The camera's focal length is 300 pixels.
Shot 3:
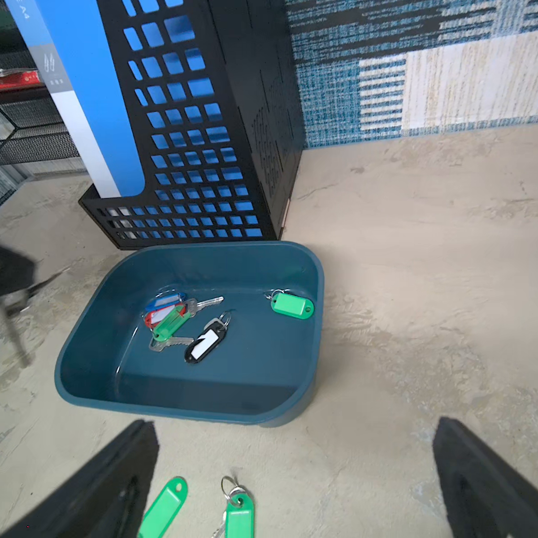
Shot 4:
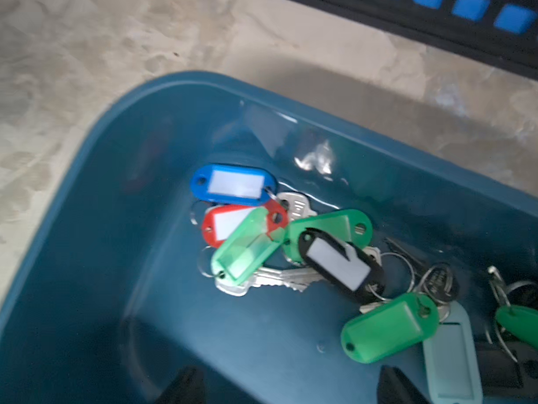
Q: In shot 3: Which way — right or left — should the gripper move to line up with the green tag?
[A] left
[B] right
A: A
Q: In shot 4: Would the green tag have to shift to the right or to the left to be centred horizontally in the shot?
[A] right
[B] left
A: B
